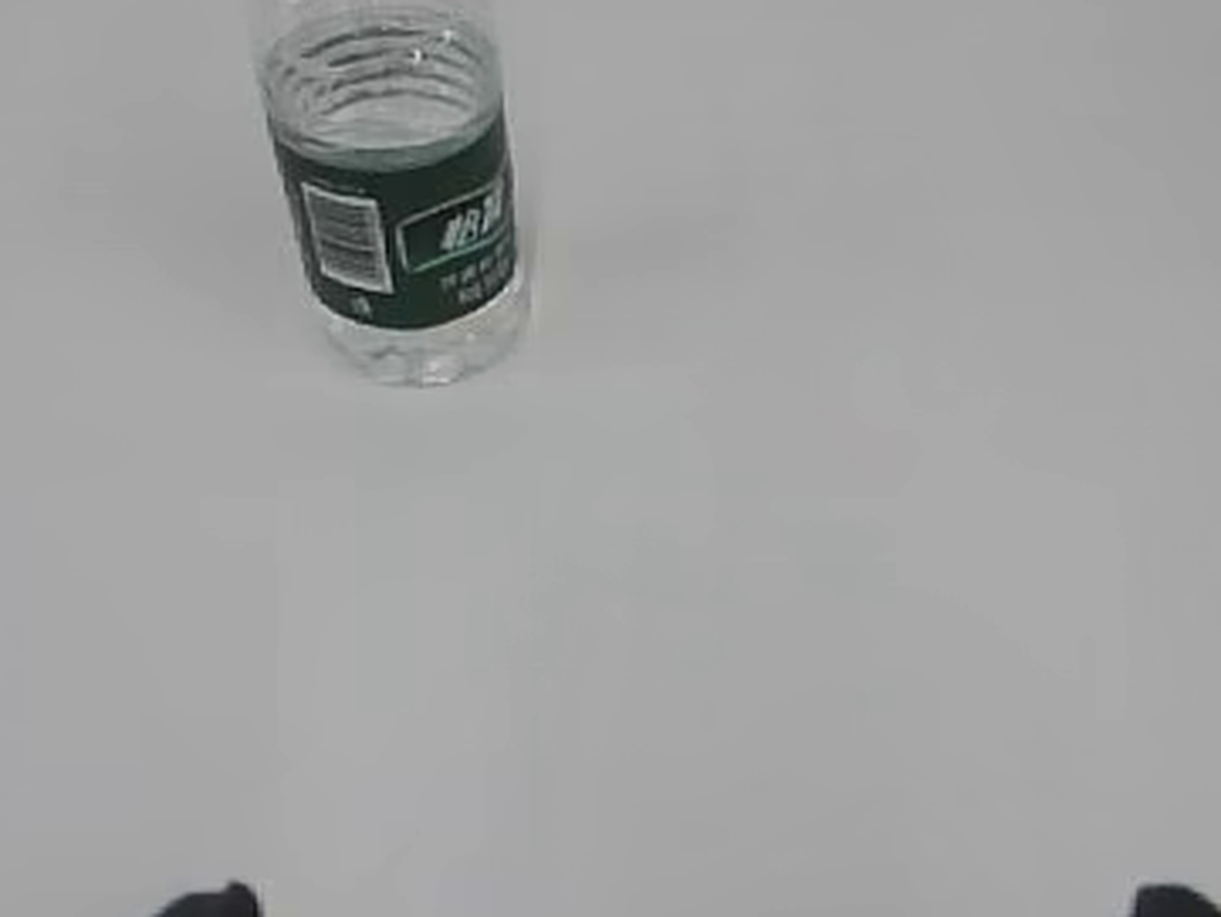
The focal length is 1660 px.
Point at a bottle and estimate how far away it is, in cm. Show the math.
Position in the image: (390, 137)
Edge pixels: (267, 127), (502, 99)
Span in pixels = √((502 − 267)² + (127 − 99)²) = 237 px
Actual span ≈ 5.7 cm
Distance = focal length × actual span ÷ span in pixels = 1660 × 5.7 ÷ 237 = 39.9 cm
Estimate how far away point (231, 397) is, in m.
0.453
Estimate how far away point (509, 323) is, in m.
0.461
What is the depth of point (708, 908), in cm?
35.6
